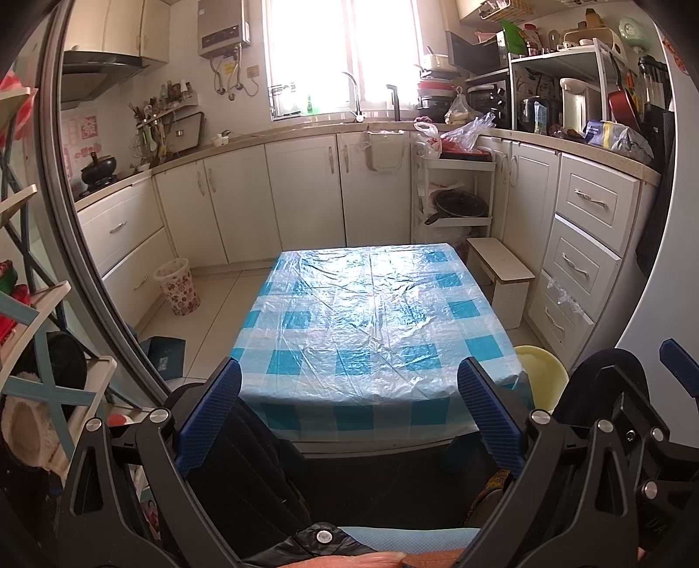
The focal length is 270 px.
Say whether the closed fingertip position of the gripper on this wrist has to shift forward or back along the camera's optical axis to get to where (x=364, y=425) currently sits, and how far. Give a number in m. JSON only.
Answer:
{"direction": "forward", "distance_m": 0.225}

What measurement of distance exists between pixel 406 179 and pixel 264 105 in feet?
3.689

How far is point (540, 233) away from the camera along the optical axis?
31.64 inches

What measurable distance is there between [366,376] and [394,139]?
1.042 meters

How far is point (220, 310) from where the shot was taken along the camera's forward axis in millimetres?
1266

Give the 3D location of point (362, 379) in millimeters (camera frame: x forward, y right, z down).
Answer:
(380, 21, 140)

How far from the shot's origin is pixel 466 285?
560mm

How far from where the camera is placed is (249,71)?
1.317 m

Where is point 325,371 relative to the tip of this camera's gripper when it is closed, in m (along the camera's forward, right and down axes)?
(0.267, -0.034, 0.100)

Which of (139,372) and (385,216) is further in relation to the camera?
(385,216)

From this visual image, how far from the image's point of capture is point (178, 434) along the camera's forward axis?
61 millimetres

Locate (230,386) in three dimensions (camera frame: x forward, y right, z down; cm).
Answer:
(10.0, -5.0, 4.3)

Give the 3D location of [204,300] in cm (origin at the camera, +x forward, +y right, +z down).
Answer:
(135.4, -80.2, 9.1)

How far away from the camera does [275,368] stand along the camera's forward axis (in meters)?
0.406

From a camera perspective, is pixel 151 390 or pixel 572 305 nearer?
pixel 151 390

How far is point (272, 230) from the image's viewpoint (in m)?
1.434

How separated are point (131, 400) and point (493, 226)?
4.957 ft

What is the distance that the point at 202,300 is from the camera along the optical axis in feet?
4.445

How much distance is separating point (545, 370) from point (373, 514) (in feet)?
1.883

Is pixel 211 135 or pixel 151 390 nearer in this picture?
pixel 151 390

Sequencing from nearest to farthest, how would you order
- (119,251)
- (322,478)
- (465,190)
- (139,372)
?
(139,372) → (322,478) → (119,251) → (465,190)

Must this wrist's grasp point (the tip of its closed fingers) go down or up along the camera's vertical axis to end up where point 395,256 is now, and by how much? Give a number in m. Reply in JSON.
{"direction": "up", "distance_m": 0.107}

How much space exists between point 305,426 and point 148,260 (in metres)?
1.374

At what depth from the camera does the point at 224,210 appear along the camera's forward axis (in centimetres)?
135.5

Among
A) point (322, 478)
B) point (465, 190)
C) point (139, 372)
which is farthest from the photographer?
point (465, 190)

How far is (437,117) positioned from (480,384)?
66.79 inches

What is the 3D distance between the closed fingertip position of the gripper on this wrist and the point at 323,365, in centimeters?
29.6
